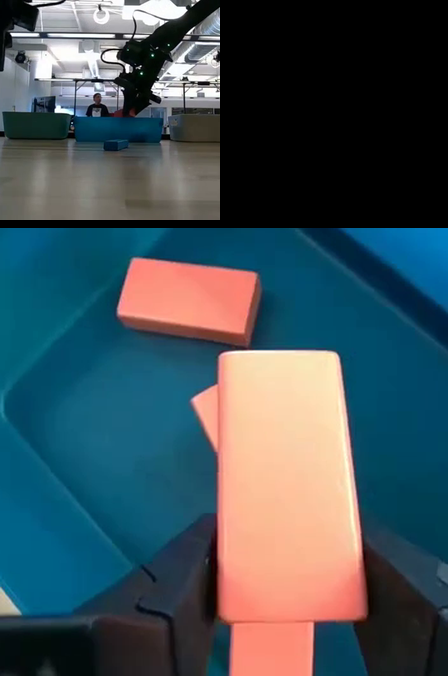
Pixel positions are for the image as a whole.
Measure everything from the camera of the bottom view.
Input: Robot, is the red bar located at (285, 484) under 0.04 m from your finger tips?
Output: Yes
